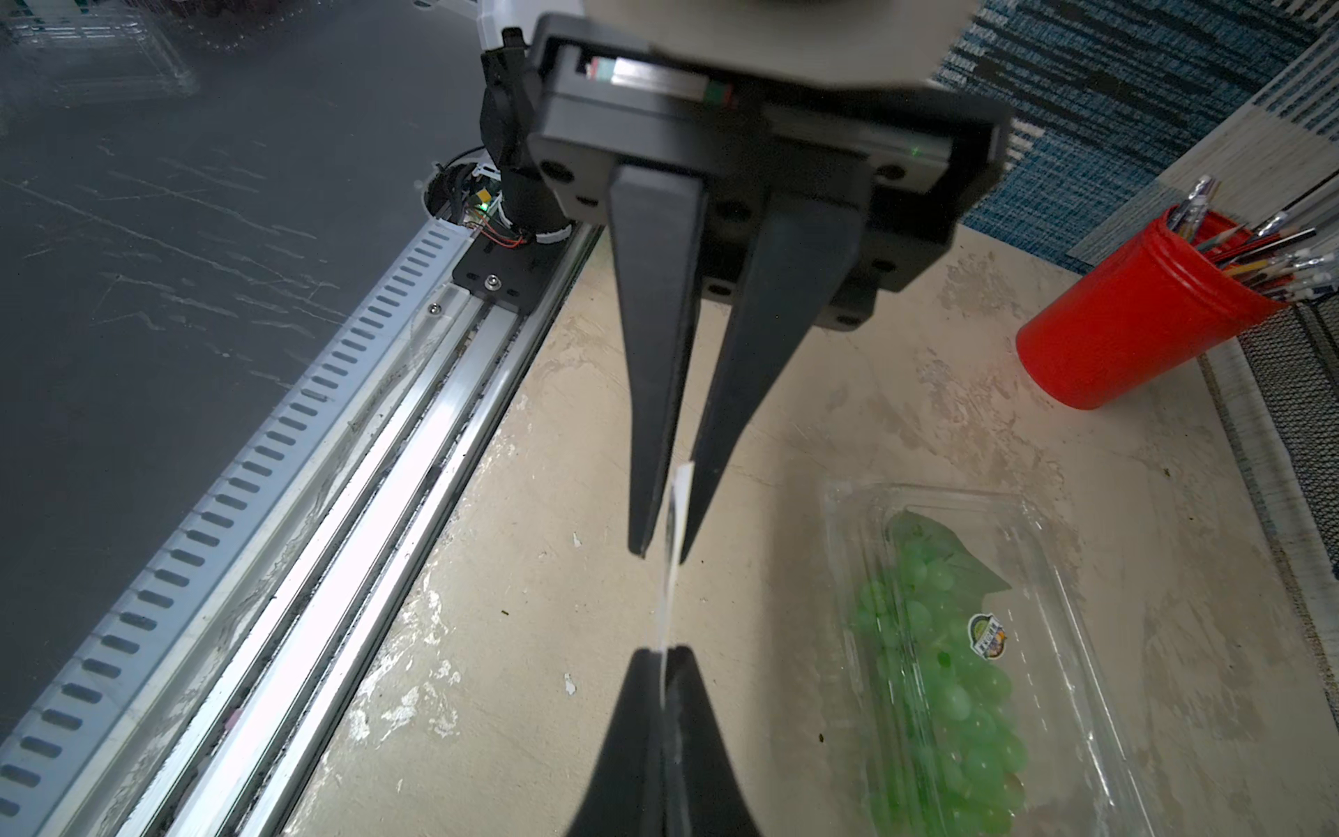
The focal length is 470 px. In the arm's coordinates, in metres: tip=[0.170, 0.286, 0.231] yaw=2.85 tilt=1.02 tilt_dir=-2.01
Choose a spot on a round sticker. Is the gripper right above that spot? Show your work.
Round sticker: pixel (986, 638)
Where the gripper would land: (575, 706)
Error right in the image ≈ 0.211 m
Error up in the image ≈ 0.032 m
Image right, in the arm's axes = (cos(yaw), sin(yaw)) = (cos(2.85), sin(2.85)) = (-0.958, 0.287)
Image up, in the arm's axes = (-sin(yaw), cos(yaw)) = (-0.287, -0.958)
Move = error right * image right + error up * image up = 0.211 * (-0.958, 0.287) + 0.032 * (-0.287, -0.958) = (-0.211, 0.030) m
Target = tip + move = (0.170, 0.286) + (-0.211, 0.030) = (-0.041, 0.316) m
Length of the move = sqrt((-0.211)^2 + 0.030^2) = 0.213 m
Lined up (within 0.02 m)? 0.213 >= 0.02, so no
